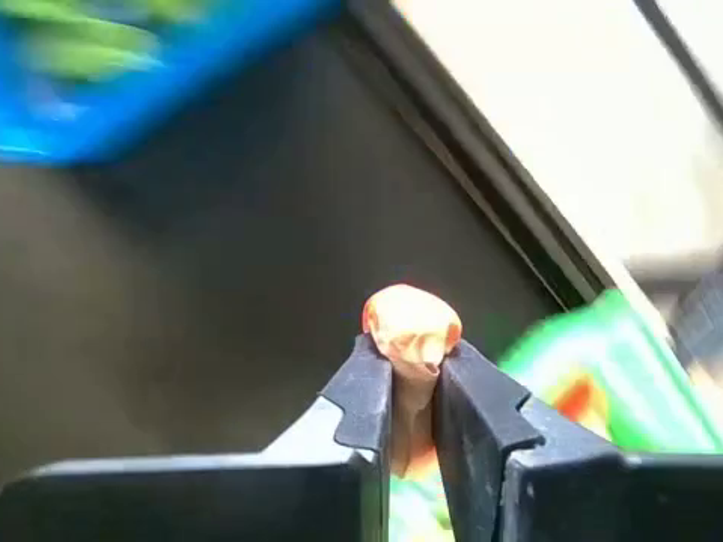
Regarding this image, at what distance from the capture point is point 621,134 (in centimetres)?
105.2

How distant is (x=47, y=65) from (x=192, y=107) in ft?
0.171

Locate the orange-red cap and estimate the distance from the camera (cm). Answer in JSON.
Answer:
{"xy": [413, 319], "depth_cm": 9.6}

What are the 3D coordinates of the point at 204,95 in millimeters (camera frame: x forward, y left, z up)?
(211, 67, 75)

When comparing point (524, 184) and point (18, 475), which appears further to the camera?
point (524, 184)

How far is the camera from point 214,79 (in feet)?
0.695

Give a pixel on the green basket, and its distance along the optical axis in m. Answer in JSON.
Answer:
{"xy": [606, 375], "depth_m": 0.201}

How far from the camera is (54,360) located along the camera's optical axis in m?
0.188

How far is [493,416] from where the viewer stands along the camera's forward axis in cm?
6.8

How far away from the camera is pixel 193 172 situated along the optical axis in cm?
20.8

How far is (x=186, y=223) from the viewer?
0.675ft

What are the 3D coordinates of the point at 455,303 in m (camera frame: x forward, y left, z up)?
(0.239, -0.046, -0.016)

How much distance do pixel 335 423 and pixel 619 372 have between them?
0.179m

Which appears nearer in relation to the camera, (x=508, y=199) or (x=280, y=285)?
(x=280, y=285)

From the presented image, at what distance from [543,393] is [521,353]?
0.114ft

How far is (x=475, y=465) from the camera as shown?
72mm

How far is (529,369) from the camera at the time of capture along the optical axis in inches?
8.54

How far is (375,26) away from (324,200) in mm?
81

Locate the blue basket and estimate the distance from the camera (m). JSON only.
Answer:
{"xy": [62, 76], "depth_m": 0.180}

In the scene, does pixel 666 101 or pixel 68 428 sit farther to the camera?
pixel 666 101
